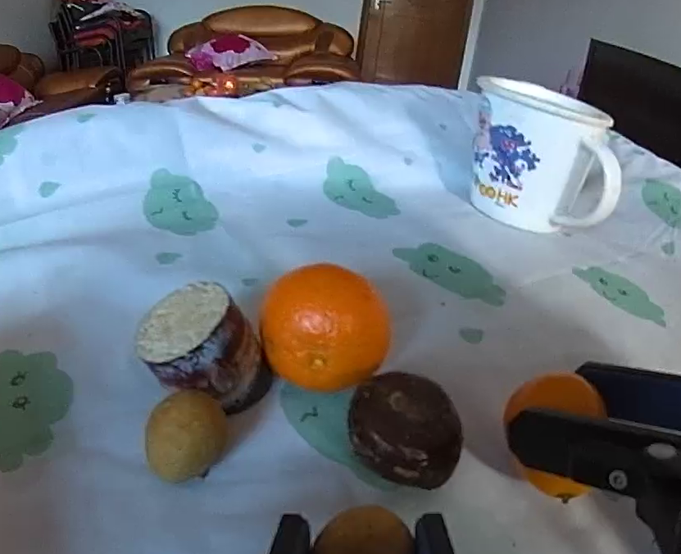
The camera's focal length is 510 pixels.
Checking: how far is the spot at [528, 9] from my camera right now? ~113.7 inches
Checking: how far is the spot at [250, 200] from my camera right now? ~12.7 inches
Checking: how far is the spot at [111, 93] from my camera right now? ~116.8 inches
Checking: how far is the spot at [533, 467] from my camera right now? ~4.9 inches
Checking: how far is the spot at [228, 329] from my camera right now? ~6.1 inches
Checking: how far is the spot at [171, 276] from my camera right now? ~9.4 inches
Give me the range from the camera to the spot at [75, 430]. ~6.1 inches
